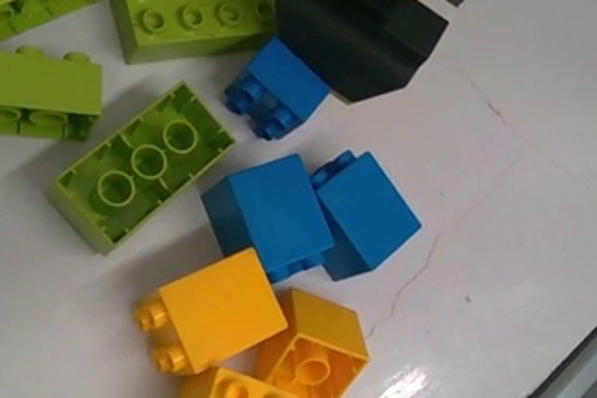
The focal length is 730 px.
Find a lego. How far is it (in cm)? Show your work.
Location: (143, 163)
Opposite edges: (70, 225), (208, 109)
Span in the image = √((208 - 70)² + (225 - 109)²) = 180 px
Real span ≈ 6.7 cm
Distance from the camera = focal length · real span / span in the image = 730 · 6.7 / 180 = 27.2 cm
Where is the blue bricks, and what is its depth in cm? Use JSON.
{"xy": [269, 215], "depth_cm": 26.7}
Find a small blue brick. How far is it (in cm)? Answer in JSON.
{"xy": [279, 91], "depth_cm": 28.2}
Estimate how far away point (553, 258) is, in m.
0.364
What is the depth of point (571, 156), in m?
0.386
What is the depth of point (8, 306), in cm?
25.1
